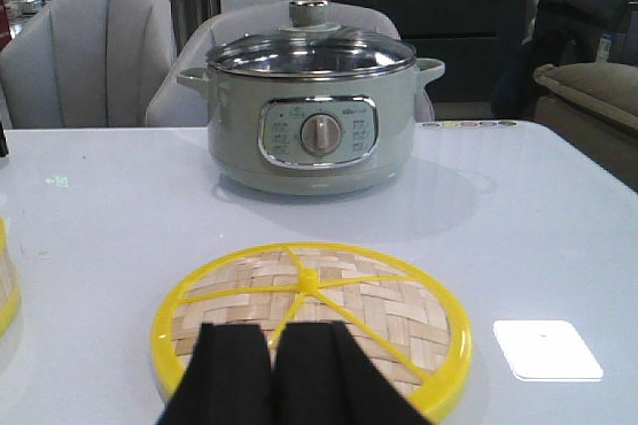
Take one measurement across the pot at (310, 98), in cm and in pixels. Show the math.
Physical size ≈ 26.0 cm
Edge pixels: (208, 52), (408, 157)
Size in pixels = √((408 − 208)² + (157 − 52)²) = 226 px
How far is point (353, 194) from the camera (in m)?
0.64
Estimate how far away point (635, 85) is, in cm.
129.2
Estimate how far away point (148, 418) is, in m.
0.34
